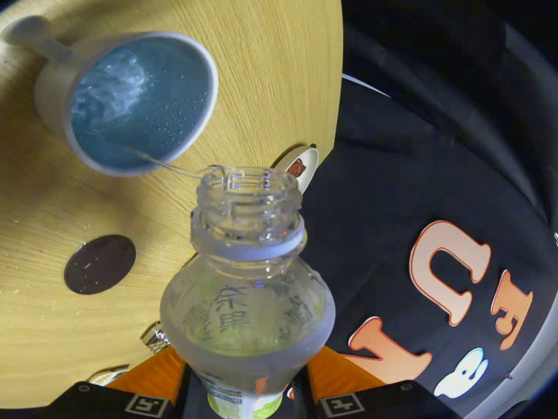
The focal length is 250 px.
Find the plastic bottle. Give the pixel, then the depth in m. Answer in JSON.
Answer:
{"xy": [247, 294], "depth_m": 0.074}

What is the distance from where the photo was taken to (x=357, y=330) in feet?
1.789

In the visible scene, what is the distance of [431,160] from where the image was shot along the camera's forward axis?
779mm

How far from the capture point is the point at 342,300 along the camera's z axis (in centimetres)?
58.5

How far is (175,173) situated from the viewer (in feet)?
0.905

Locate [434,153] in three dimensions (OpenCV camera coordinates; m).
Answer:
(0.588, -0.252, 0.793)

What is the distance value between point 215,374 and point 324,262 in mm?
589

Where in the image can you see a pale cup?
(126,102)

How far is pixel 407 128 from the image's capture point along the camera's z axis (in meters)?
0.838

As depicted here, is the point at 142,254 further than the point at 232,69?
Yes

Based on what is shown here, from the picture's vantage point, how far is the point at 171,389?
67 mm

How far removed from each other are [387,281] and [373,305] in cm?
8.3

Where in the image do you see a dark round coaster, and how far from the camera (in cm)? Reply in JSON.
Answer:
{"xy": [100, 264], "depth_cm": 24.2}

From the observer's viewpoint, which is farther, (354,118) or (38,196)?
(354,118)

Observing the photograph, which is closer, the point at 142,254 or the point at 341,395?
the point at 341,395

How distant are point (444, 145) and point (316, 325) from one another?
1.035m

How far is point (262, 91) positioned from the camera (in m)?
0.291

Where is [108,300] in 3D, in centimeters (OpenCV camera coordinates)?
(-26.2, 15.8, 30.1)

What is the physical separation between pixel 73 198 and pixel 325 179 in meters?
0.668

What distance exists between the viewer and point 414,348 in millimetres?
509
